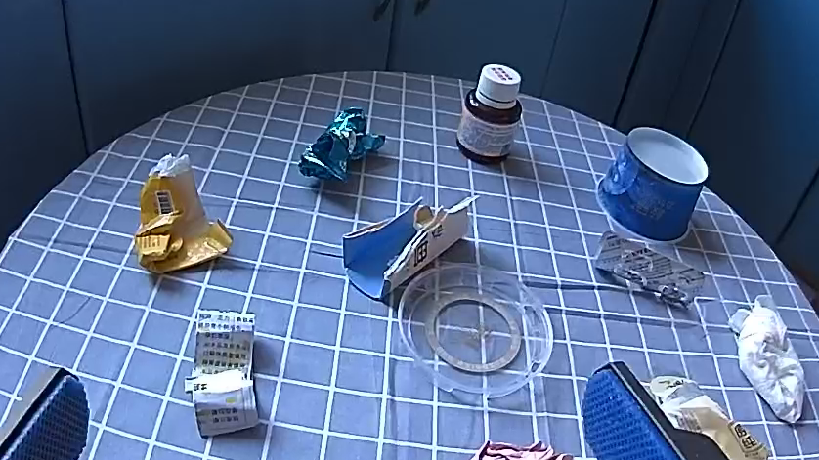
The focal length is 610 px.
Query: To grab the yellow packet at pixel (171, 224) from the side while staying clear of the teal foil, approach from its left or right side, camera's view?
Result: Left
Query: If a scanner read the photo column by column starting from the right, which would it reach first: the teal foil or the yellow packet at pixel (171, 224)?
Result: The teal foil
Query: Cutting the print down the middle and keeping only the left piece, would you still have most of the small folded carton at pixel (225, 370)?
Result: Yes
